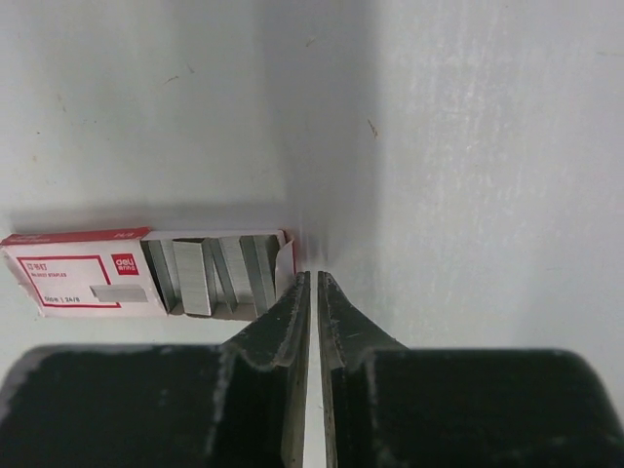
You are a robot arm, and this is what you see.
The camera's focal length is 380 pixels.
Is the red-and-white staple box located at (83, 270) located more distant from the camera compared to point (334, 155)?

Yes

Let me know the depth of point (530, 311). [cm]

14.7cm

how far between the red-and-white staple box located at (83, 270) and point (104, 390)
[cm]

14.5cm

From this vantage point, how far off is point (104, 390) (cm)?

3.2cm

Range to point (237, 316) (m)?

0.160m

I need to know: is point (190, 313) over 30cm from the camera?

No

